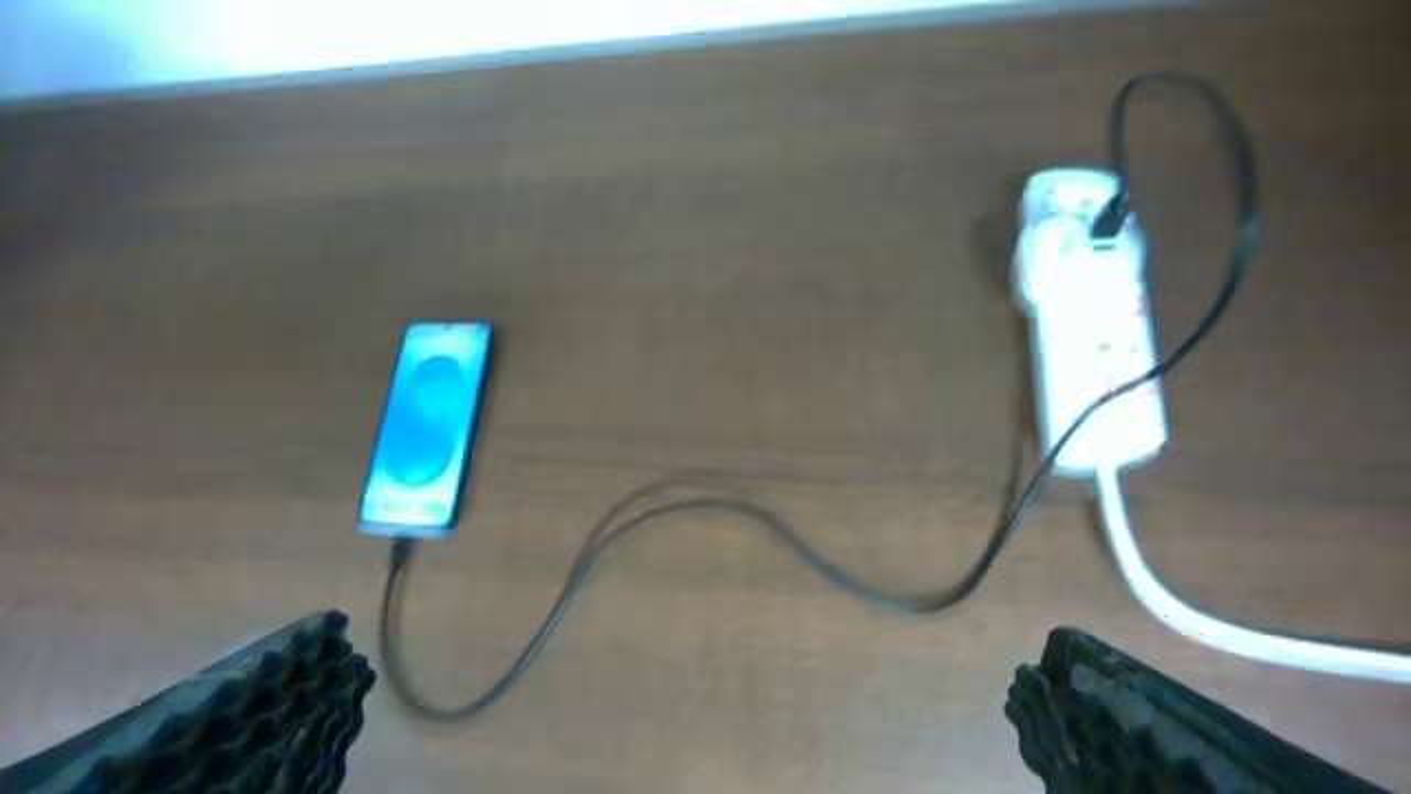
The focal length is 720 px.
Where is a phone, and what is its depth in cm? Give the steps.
Pixel: (419, 466)
Edge pixels: (402, 534), (451, 324)
Size in pixels = sqrt((451 - 402)^2 + (534 - 324)^2) = 216 px
Real size ≈ 16.2 cm
Depth = focal length * real size / size in pixels = 720 * 16.2 / 216 = 54.0 cm
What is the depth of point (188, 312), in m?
0.618
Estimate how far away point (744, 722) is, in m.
0.427
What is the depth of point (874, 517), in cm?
46.0
